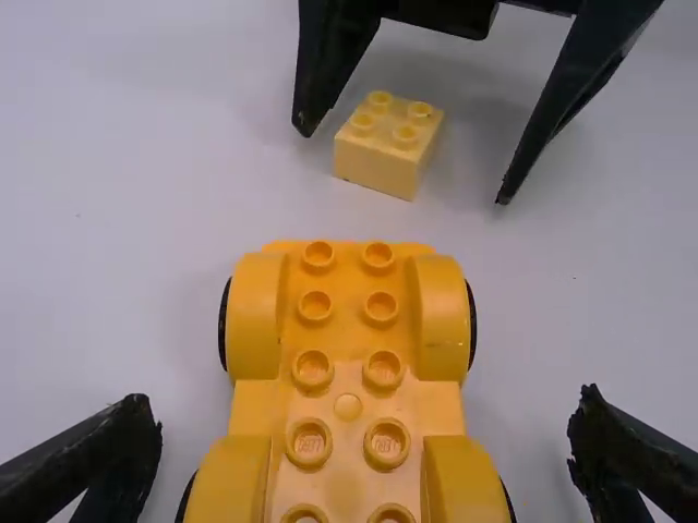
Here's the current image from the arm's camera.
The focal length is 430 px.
closer to camera: the surface at (244, 135) or the surface at (387, 277)?

the surface at (387, 277)

closer to camera: the surface at (180, 281) or the surface at (358, 48)?

the surface at (180, 281)

closer to camera: the surface at (616, 153) or the surface at (136, 305)?

the surface at (136, 305)

